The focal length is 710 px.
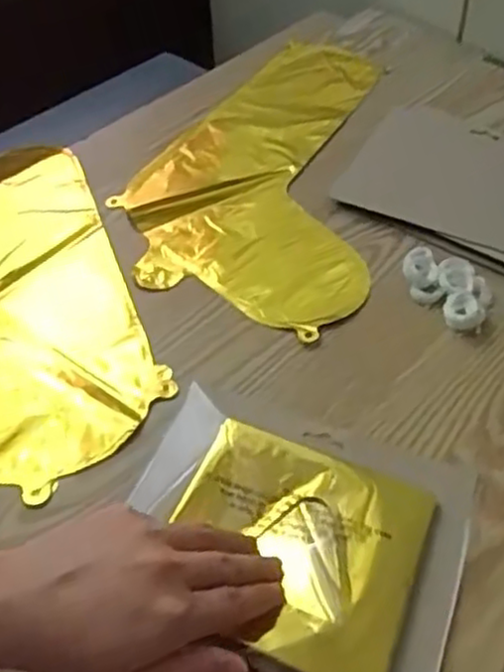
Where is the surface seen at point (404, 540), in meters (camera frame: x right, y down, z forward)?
(0.087, 0.116, 0.412)

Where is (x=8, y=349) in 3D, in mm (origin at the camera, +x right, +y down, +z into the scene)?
(-177, 10, 525)

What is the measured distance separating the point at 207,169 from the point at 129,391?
0.281 m

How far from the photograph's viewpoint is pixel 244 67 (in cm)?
79.2

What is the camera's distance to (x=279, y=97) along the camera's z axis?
0.755 meters

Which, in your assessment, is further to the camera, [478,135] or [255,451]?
[478,135]

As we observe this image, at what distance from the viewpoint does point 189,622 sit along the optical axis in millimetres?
326

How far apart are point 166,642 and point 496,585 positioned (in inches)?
7.51

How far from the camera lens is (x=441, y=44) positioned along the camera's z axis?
0.822 m

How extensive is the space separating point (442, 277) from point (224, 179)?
227 millimetres

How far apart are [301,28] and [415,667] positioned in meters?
0.718

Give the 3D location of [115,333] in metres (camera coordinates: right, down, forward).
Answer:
(-0.100, -0.002, 0.528)

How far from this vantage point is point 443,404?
1.589ft

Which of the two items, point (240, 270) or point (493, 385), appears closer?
point (493, 385)

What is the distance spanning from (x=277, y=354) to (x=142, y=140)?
0.329 m

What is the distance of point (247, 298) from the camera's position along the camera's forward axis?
0.553 meters

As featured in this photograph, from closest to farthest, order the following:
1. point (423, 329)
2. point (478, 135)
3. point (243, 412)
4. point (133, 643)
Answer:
point (133, 643) → point (243, 412) → point (423, 329) → point (478, 135)

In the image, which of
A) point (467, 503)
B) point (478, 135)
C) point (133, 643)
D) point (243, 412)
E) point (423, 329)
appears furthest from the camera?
point (478, 135)

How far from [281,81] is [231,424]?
45.5 centimetres

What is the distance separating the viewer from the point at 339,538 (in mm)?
409

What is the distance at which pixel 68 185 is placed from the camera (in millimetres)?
653

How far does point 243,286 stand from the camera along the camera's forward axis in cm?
56.4
